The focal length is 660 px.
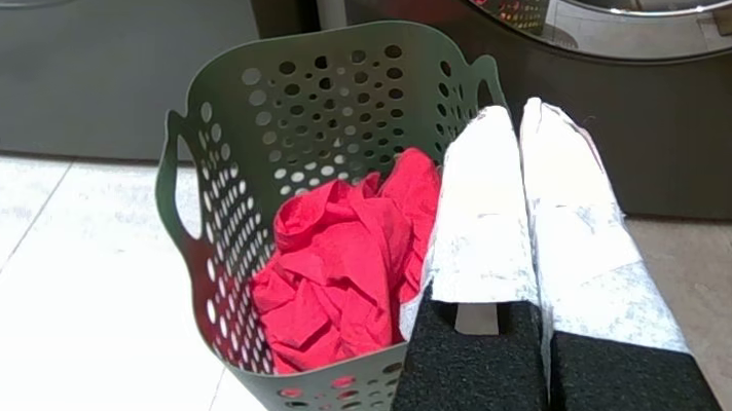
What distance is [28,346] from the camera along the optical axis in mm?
859

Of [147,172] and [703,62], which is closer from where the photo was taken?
[703,62]

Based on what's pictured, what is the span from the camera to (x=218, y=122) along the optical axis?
0.716 meters

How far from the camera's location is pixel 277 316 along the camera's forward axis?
69.6 cm

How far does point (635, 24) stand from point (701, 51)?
0.079 m

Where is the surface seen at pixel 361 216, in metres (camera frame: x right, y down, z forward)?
(-0.003, 0.009, 0.648)

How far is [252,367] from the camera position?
2.132 feet

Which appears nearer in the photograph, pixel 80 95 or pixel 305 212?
pixel 305 212

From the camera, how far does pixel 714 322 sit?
0.790 m

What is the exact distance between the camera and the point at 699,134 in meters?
0.743

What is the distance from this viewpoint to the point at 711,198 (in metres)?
0.828

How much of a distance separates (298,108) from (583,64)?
32.1 centimetres

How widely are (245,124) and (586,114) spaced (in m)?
0.385

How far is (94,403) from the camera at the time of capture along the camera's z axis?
806 millimetres

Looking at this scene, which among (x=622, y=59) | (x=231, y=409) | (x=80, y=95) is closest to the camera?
(x=622, y=59)

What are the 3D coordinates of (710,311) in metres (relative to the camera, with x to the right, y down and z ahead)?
(0.427, 0.133, 0.798)

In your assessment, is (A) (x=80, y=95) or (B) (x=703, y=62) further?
(A) (x=80, y=95)

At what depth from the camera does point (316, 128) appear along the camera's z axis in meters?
0.801

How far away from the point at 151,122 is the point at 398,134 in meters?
0.345

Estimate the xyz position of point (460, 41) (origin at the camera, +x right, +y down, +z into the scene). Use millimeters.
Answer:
(102, -179, 715)

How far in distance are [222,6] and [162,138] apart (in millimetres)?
249

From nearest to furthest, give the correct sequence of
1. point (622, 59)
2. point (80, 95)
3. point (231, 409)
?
point (622, 59) < point (231, 409) < point (80, 95)

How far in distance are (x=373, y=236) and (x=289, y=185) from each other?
0.236 meters
